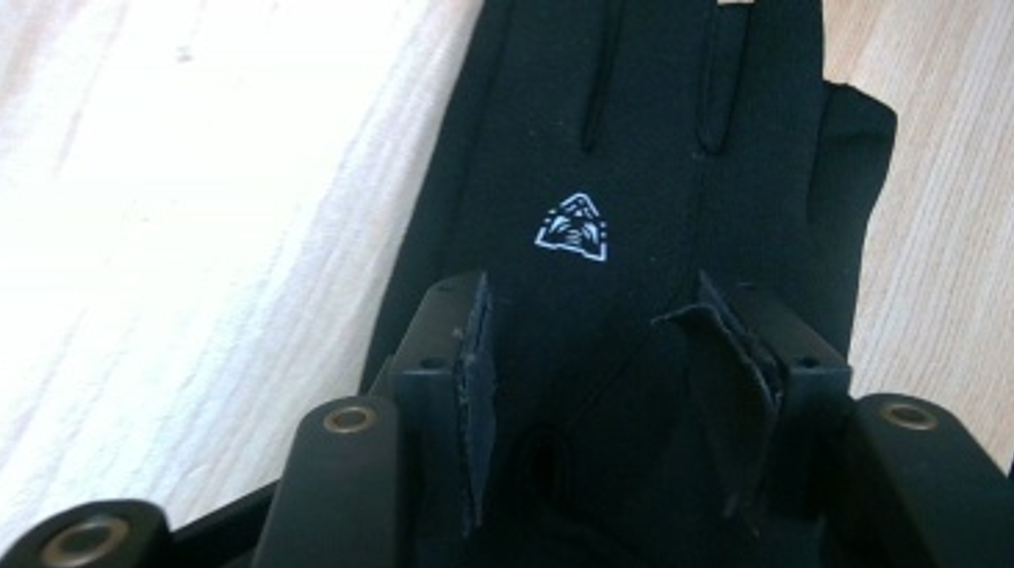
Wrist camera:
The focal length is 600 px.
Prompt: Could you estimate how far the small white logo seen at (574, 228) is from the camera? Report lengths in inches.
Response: 4.6in

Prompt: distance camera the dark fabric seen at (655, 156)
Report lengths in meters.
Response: 0.125m

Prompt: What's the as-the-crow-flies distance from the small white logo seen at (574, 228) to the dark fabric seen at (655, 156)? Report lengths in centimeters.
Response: 2.5cm

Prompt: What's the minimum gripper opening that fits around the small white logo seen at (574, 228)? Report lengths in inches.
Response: 0.5in

